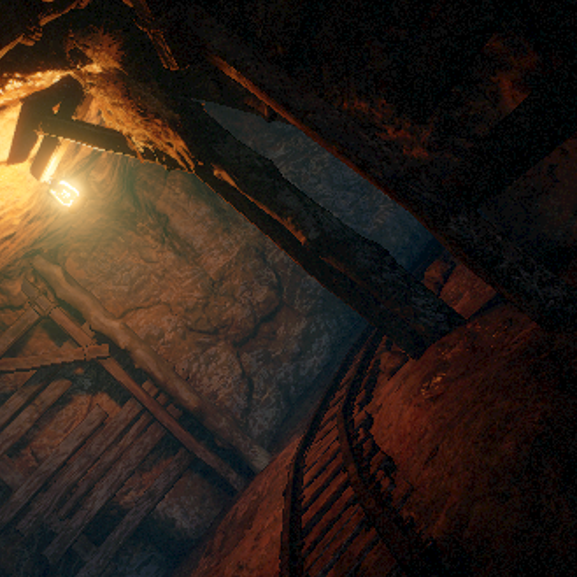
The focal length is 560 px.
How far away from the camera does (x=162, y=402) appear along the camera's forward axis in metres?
8.31

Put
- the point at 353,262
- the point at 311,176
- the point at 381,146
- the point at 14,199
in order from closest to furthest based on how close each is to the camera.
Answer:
1. the point at 381,146
2. the point at 353,262
3. the point at 14,199
4. the point at 311,176

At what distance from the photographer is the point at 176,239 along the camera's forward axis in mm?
9326

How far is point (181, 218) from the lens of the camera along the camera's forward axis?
9449mm

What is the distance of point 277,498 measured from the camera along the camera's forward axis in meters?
5.62

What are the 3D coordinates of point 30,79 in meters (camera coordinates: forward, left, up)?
(4.36, 2.16, 1.75)

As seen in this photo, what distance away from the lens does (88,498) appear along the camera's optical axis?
773cm

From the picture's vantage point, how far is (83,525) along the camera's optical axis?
763cm

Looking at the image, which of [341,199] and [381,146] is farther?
[341,199]

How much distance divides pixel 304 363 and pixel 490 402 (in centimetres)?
687

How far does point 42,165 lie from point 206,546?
493cm

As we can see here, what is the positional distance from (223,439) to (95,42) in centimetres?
579

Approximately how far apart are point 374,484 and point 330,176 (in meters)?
7.63

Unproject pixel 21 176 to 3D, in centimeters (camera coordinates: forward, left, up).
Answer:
(604, 305, 129)

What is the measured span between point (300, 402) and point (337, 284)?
4.64 metres

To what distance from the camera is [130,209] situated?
28.4 ft

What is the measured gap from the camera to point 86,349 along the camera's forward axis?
25.8 feet

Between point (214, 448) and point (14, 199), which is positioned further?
point (214, 448)

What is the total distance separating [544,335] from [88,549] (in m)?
6.75

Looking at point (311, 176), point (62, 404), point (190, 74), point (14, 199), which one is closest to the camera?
point (190, 74)

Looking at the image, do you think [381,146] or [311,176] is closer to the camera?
[381,146]

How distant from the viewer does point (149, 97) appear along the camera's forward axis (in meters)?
4.13

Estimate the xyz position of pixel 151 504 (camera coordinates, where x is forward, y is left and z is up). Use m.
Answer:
(7.90, 1.92, -2.96)
